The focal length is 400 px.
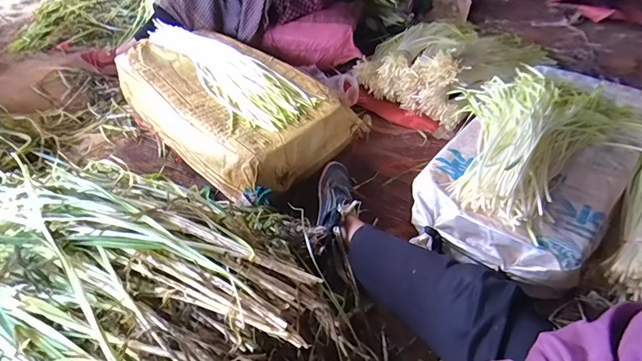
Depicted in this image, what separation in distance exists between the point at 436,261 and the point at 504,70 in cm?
94.2

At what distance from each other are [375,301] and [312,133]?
1.379 feet

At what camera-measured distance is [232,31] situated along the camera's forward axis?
1388 mm

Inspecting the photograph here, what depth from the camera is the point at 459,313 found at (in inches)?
20.96

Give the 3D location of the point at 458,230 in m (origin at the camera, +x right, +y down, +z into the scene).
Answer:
(0.285, 0.104, 0.836)

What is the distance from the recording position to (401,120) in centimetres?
132.8

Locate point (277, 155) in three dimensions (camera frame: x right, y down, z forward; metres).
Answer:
(-0.097, -0.056, 0.899)

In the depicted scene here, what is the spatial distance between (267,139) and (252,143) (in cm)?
3.7

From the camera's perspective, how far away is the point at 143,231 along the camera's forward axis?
0.530m

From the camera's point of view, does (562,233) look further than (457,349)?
Yes

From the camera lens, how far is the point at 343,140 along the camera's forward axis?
1108 millimetres

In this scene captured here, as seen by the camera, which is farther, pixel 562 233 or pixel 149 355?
pixel 562 233

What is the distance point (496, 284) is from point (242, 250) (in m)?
0.338

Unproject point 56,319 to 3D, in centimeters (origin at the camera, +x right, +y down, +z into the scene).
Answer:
(-33.9, 17.9, 52.0)

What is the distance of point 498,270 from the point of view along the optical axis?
79.2 centimetres

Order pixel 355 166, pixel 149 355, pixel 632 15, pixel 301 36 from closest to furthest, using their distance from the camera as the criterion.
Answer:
pixel 149 355
pixel 355 166
pixel 301 36
pixel 632 15

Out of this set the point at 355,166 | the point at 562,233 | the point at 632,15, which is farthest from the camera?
the point at 632,15

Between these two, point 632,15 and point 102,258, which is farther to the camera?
point 632,15

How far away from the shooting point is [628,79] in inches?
56.91

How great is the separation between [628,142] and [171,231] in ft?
3.266

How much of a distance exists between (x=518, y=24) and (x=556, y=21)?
213mm

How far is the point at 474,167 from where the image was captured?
0.854 meters

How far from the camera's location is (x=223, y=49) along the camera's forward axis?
46.54 inches
